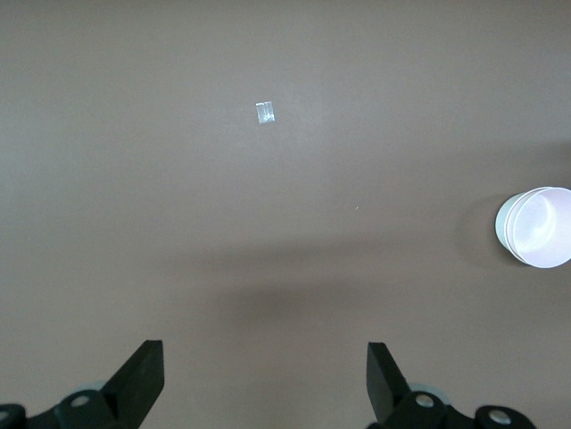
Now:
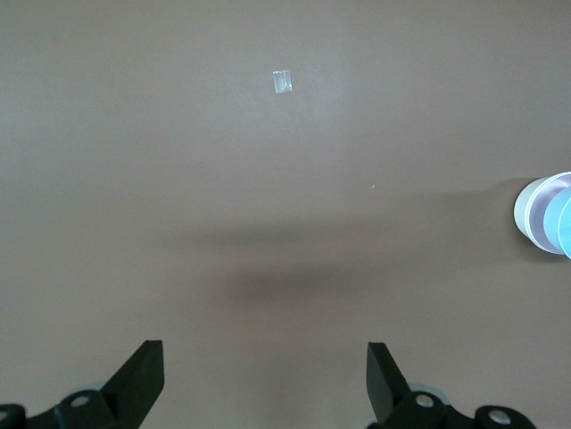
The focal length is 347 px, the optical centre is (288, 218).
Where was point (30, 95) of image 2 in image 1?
[28, 134]
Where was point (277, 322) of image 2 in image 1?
[269, 344]
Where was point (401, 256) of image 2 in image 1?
[389, 274]
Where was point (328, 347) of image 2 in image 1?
[322, 368]
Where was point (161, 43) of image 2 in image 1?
[150, 81]
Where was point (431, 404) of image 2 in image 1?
on the gripper
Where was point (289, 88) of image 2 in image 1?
[272, 118]
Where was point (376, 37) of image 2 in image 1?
[352, 67]
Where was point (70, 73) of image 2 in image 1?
[64, 112]
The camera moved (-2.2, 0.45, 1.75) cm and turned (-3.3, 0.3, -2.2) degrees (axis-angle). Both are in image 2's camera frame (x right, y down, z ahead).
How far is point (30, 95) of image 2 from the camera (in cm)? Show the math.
Same point in image 1: (28, 134)
Lens distortion: small
Without the rotation = (28, 134) rotated by (3.3, -0.3, 2.2) degrees = (25, 102)
Shift in y = 102 - 95 = 7 px, too small to triangulate
Depth: about 49.7 cm
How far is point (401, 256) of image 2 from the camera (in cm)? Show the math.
Same point in image 1: (389, 274)
Lens distortion: small
Without the rotation = (389, 274) rotated by (3.3, -0.3, 2.2) degrees = (384, 257)
Shift in x = 384 - 401 = -17 px
Pixels from centre = 384 - 288 = 96 px
Depth = (focal length * move right - pixels from centre * move ahead) / shift = (347 * (-2.2) - 96 * 1.75) / (-17) = (-763.4 - 168) / (-17) = -931.4 / (-17) = 54.8 cm
